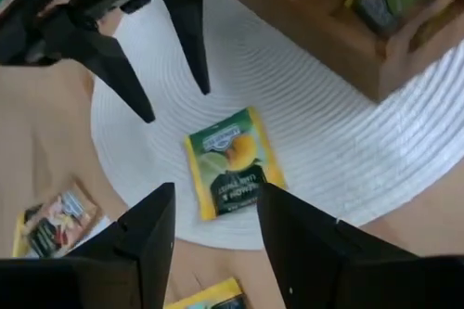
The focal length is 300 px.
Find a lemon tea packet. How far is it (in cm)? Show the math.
Pixel: (234, 164)
Endpoints: (193, 178), (270, 147)
Apparent span = √((270 - 193)² + (178 - 147)²) = 83 px
Real span ≈ 6.5 cm
Distance from the camera = focal length × real span / apparent span = 300 × 6.5 / 83 = 23.5 cm
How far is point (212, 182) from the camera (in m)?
0.23
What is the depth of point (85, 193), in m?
0.30
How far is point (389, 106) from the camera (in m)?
0.20
